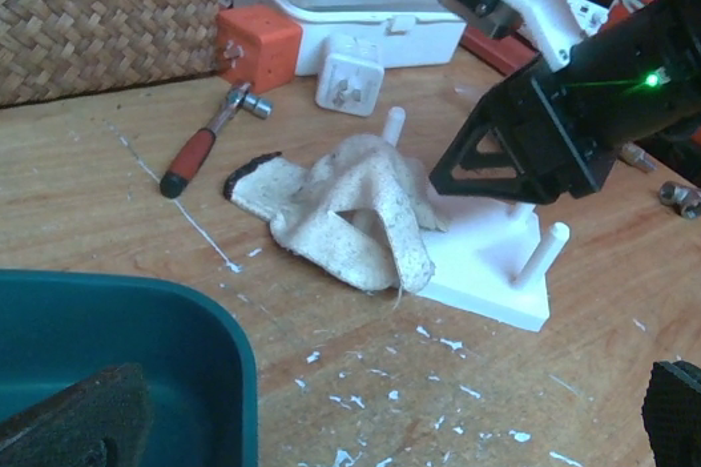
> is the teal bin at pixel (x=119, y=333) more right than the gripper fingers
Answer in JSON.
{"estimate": false}
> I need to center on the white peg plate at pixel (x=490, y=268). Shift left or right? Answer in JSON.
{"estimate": "right"}
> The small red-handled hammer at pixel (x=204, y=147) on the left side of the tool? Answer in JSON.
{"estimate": true}
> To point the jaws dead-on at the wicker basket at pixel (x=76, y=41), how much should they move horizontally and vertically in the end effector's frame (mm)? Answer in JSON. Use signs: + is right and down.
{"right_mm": -233, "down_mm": -18}
